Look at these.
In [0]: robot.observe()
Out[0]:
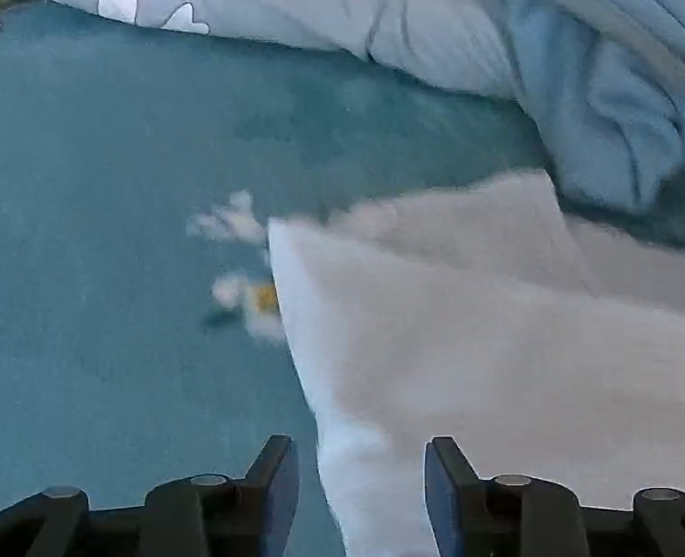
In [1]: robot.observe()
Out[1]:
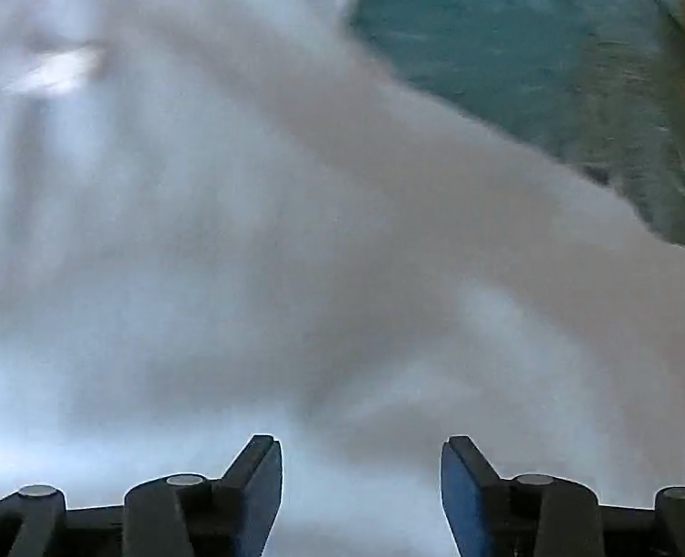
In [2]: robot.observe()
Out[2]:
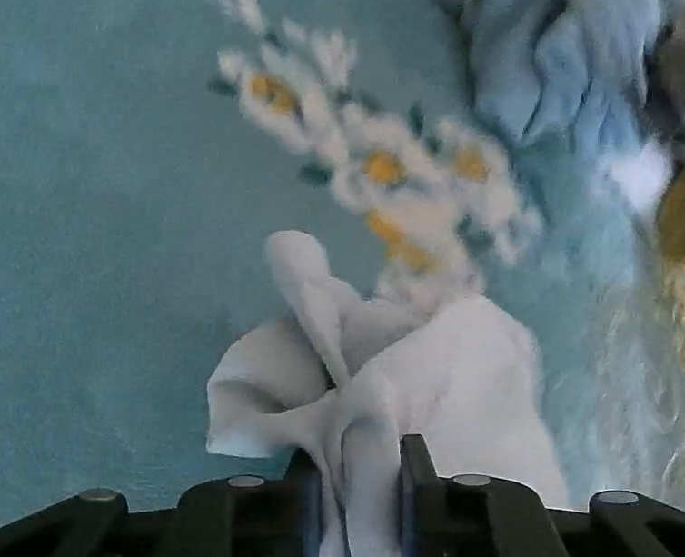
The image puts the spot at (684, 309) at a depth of 562 mm.
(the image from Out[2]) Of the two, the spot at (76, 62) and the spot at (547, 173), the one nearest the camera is the spot at (76, 62).
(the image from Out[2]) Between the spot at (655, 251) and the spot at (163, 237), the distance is 467 mm.
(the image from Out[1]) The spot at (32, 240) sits 183 mm from the camera.
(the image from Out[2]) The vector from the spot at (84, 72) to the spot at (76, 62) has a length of 5 mm.
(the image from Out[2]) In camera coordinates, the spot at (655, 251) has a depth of 549 mm.
